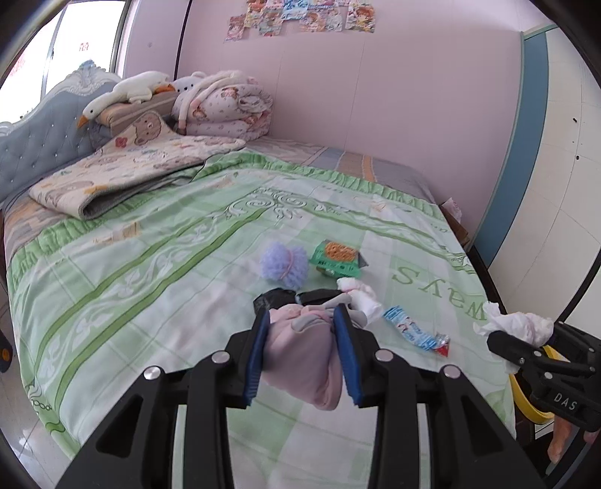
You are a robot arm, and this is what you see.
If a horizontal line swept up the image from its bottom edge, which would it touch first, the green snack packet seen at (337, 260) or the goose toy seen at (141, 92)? The green snack packet
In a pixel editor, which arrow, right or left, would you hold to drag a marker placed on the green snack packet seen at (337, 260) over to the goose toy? Left
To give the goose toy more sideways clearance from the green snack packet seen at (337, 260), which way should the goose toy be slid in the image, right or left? Left
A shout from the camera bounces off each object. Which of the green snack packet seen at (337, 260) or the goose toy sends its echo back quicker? The green snack packet
